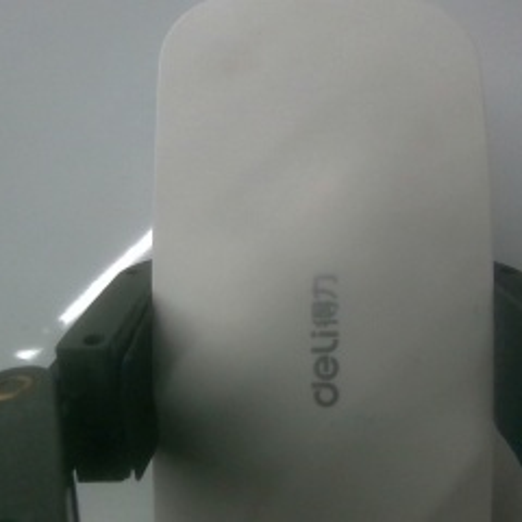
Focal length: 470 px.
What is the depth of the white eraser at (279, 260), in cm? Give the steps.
Actual size ≈ 5.9 cm
Edges: (155, 262), (490, 259)
Size in pixels = √((490 − 155)² + (262 − 259)²) = 335 px
Distance = focal length × actual size ÷ size in pixels = 470 × 5.9 ÷ 335 = 8.3 cm
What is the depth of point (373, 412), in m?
0.079
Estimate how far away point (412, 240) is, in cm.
8.2
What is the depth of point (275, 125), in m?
0.084
